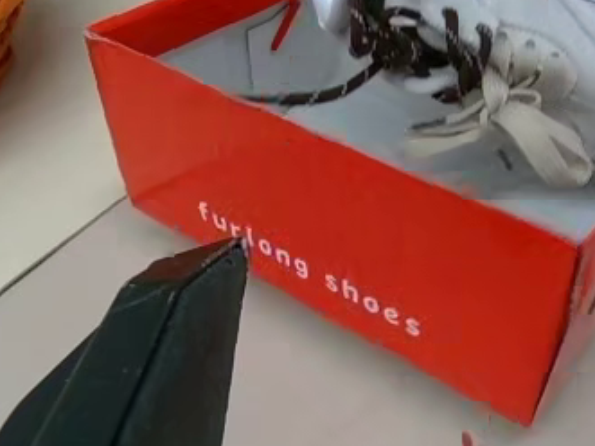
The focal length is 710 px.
* **front-most of point (162, 356), point (220, 227):** point (162, 356)
* **camera-to-point (153, 351) distance:** 71 mm
* **nearer the camera, point (205, 313) or point (554, 267):** point (205, 313)
* **point (401, 335) distance to camera:** 246 mm
